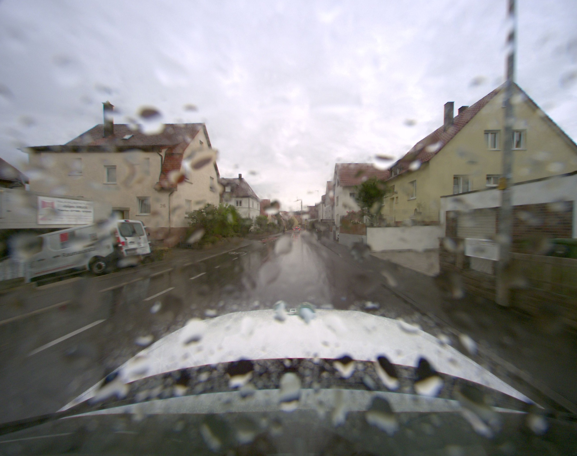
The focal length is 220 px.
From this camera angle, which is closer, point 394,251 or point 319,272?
point 319,272

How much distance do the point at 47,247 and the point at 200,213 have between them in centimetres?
868

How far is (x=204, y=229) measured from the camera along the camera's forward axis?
16.9 m

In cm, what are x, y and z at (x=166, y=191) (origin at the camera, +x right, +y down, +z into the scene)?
(-892, -247, 1523)

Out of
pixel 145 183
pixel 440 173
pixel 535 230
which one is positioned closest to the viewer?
pixel 535 230

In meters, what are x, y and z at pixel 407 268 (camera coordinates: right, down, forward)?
(3.87, 1.39, 7.27)

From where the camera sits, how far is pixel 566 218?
251 inches

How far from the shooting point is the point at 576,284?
2.90m

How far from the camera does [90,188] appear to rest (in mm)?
15474

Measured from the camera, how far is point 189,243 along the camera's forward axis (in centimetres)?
1444

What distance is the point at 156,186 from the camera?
15.0 metres

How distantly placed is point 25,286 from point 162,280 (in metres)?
10.5

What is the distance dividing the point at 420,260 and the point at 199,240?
1357 centimetres

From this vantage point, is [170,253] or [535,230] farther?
[170,253]

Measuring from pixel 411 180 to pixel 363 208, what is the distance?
234 inches

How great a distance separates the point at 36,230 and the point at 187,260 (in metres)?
6.30

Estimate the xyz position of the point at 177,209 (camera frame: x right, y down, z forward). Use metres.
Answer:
(-8.46, -1.23, 15.88)

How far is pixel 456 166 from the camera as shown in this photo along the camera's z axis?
13631mm

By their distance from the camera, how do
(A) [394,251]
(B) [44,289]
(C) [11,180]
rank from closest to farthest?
(B) [44,289] < (A) [394,251] < (C) [11,180]

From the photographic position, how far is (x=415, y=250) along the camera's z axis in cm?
1183

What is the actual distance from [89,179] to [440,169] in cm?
2396

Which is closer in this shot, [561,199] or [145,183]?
[561,199]

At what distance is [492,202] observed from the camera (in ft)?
29.1
